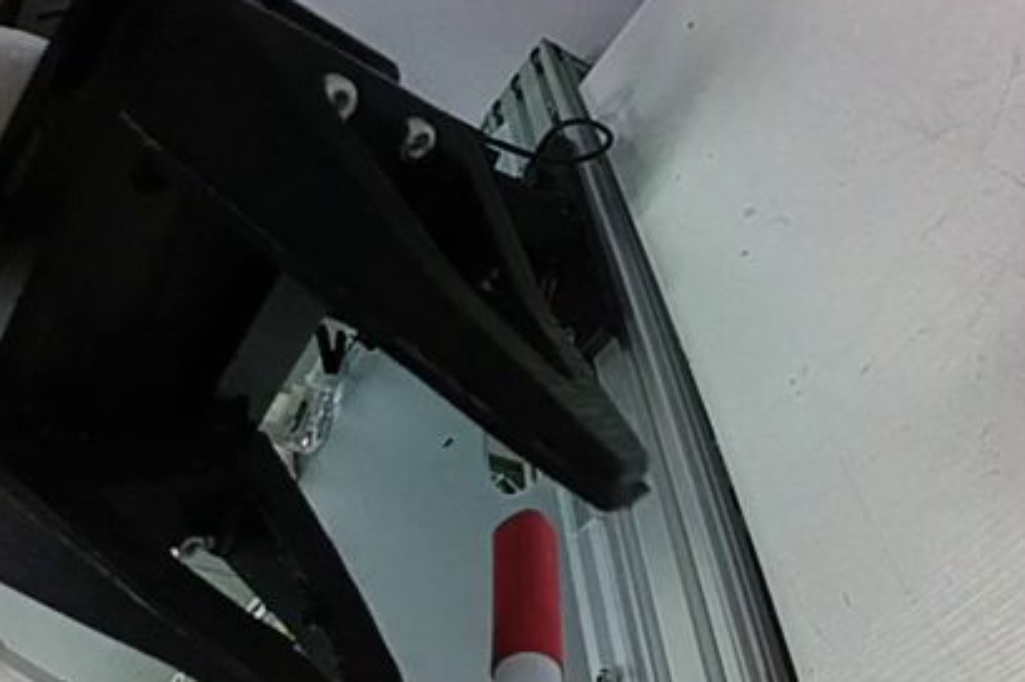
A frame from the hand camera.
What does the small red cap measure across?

11 millimetres.

